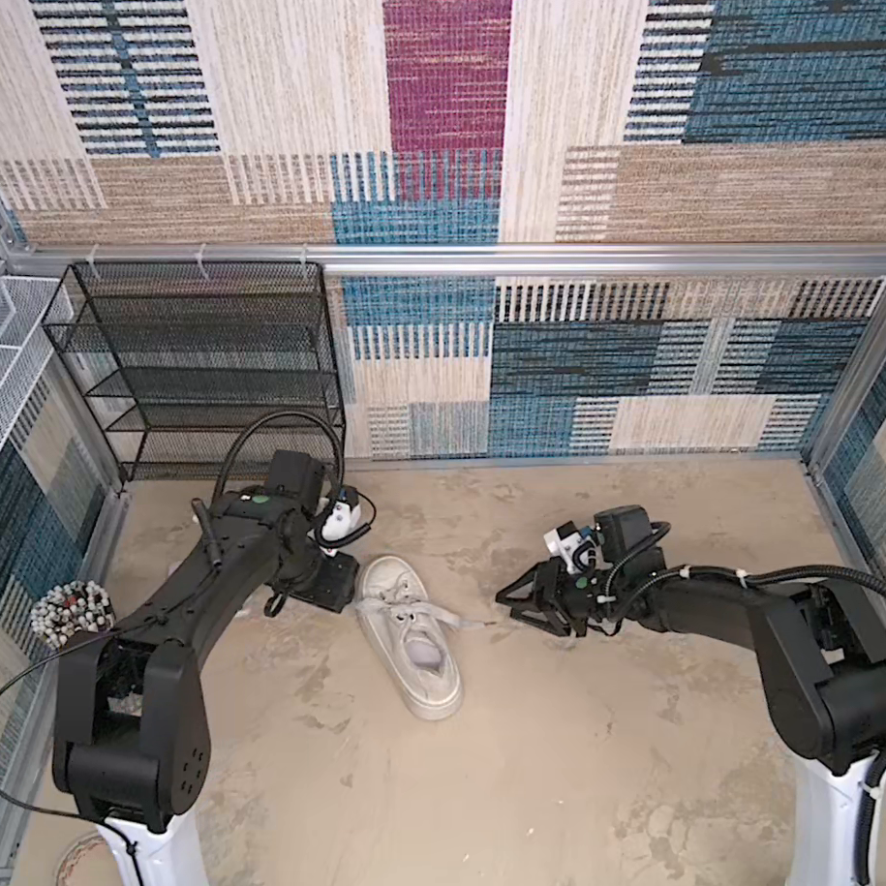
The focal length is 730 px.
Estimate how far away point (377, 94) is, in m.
0.814
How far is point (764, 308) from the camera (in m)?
1.056
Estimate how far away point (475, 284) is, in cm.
101.9
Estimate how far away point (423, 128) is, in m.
0.849
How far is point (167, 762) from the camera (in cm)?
50.3
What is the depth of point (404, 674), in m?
0.927
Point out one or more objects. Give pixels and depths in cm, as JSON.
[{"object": "black mesh shelf rack", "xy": [192, 372], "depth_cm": 111.9}]
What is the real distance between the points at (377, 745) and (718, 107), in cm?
85.5
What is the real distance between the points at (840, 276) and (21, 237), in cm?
109.3
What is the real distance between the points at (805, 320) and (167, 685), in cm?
100.4
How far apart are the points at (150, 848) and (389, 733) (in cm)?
42.6
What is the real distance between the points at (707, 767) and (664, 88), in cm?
79.1
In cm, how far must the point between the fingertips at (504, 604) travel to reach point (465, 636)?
8.0
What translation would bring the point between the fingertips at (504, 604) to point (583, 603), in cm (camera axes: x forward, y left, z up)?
-8.8, -8.9, 1.0
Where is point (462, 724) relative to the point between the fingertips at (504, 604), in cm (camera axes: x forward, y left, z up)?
-3.8, 5.7, -15.1
